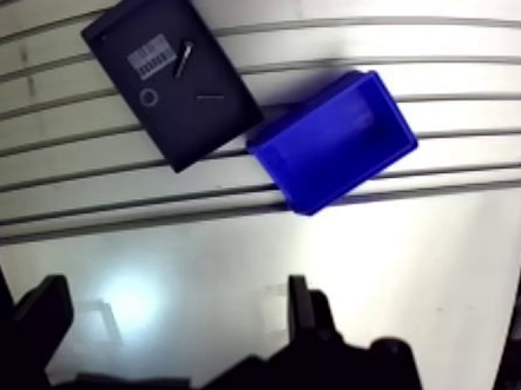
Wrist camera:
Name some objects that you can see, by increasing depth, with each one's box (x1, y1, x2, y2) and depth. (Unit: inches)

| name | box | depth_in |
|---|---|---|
| black tray | [83, 0, 263, 172] | 19.6 |
| metal ring | [139, 88, 159, 107] | 20.2 |
| blue plastic bin | [249, 71, 417, 216] | 21.4 |

